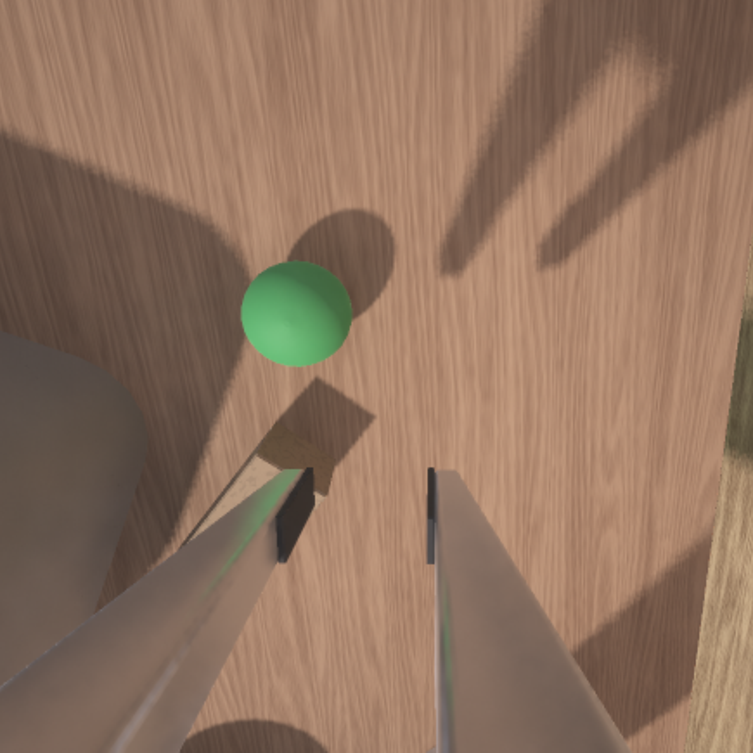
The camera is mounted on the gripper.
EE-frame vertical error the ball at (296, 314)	Up: 0.04 metres
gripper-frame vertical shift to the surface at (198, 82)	Up: 0.13 metres
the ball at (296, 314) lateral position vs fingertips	Left: 0.03 metres
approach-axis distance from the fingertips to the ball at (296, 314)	0.03 metres
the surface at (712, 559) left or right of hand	Right
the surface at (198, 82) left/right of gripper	Left
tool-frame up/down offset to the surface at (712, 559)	Down: 0.22 metres
